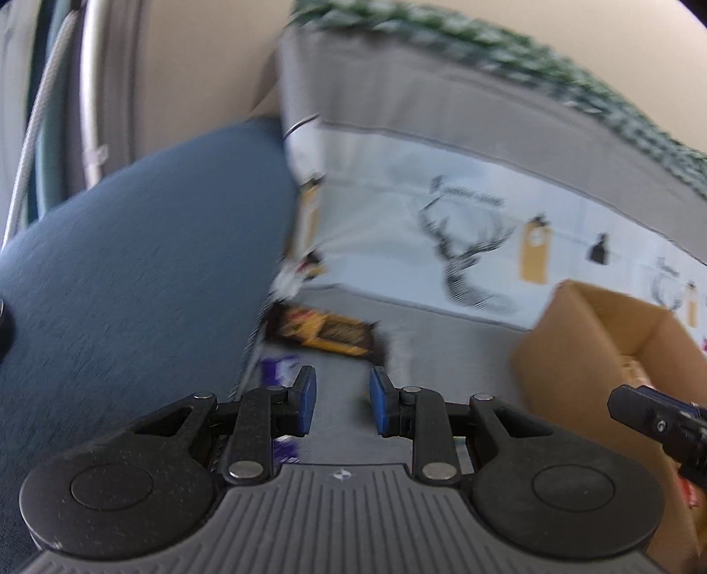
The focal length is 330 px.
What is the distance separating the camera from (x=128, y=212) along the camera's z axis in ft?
0.572

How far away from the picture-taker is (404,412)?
97mm

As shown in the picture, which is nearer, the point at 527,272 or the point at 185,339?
the point at 185,339

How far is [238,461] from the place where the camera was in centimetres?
6.1

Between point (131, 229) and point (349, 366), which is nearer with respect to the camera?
point (131, 229)

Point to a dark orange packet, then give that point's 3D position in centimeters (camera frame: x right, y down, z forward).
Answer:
[324,333], at (-2.1, 3.9, 33.6)

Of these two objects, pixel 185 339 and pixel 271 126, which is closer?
pixel 185 339

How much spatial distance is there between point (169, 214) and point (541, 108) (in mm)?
614

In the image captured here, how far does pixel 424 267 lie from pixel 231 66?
2.011 ft

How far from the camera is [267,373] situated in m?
0.285

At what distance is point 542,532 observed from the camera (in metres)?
0.037

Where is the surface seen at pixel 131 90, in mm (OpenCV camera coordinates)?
(-518, -499, 553)

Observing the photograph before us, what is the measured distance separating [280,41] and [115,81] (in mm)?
432

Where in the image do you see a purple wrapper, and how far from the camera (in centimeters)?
(278, 368), 28.9 centimeters

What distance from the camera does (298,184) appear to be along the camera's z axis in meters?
0.410

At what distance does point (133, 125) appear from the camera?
2.022 feet

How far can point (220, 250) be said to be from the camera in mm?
217

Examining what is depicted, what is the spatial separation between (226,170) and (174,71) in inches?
23.16

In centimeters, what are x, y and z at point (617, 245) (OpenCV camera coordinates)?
(58.2, -10.7, 51.6)
